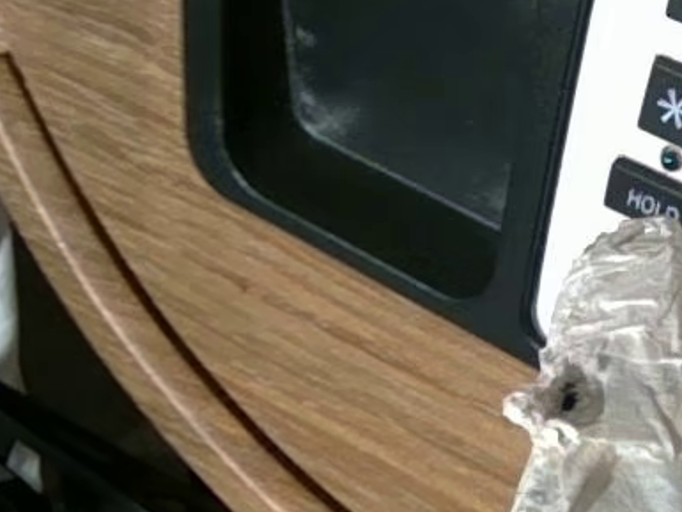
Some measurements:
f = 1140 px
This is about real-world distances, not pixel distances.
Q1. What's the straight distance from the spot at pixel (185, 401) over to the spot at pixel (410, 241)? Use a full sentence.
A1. The distance separating the spot at pixel (185, 401) and the spot at pixel (410, 241) is roughly 10.7 cm.

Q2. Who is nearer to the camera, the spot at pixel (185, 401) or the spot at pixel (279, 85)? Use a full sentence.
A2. Of the spot at pixel (185, 401) and the spot at pixel (279, 85), nearest the camera position is the spot at pixel (279, 85).

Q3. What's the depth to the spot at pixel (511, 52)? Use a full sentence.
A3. The camera sees the spot at pixel (511, 52) at a depth of 16.2 cm.

